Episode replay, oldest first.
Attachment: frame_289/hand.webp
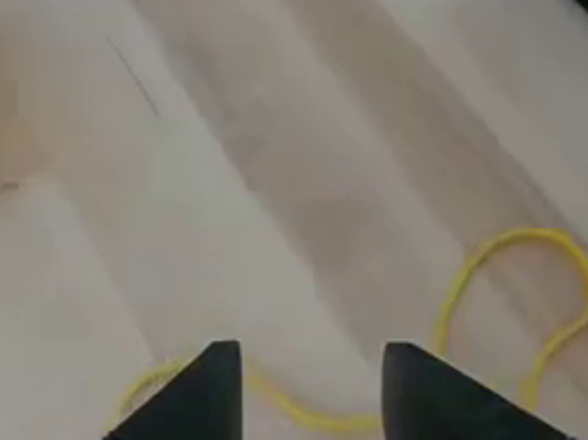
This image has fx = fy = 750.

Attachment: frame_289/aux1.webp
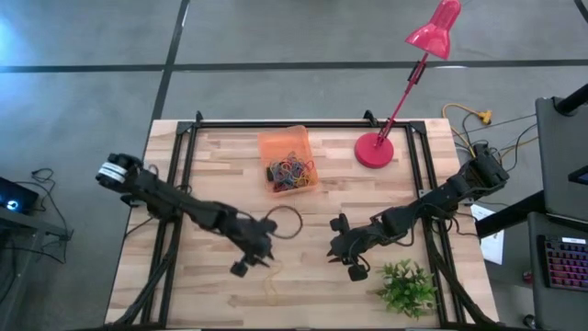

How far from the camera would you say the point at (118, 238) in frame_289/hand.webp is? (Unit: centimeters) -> Around 19.2 cm.
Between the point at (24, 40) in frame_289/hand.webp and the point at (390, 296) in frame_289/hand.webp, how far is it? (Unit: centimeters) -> Around 12.8 cm.
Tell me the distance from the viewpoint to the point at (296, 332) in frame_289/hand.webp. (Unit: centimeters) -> Around 18.9 cm.
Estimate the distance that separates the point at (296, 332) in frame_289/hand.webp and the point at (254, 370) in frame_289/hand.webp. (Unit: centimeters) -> Around 1.4 cm.
